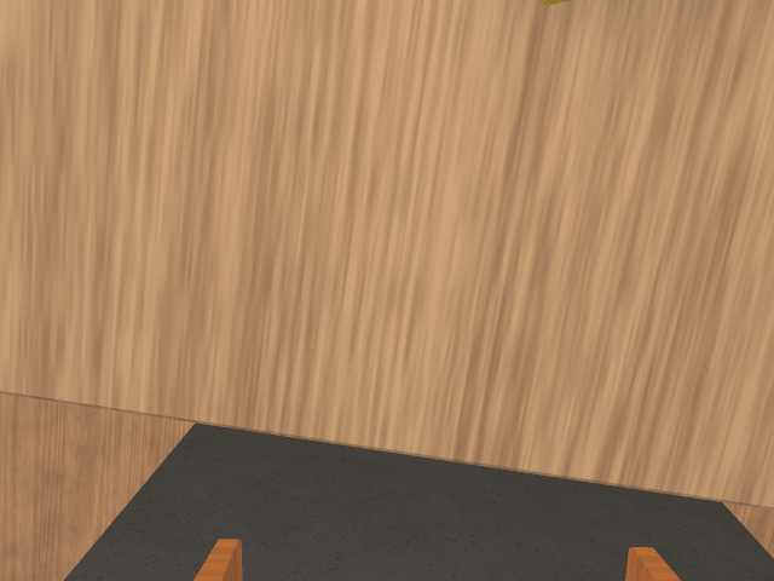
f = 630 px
nearest to tool tip (pixel x=240, y=415 vs pixel x=758, y=379) ... Pixel x=240, y=415.
lateral move to align with pixel x=288, y=98 ... 41 mm left.
end effector to pixel x=288, y=98 axial ... 114 mm.
wrist image vertical delta from the tool axis to pixel x=288, y=98 ... 91 mm up.
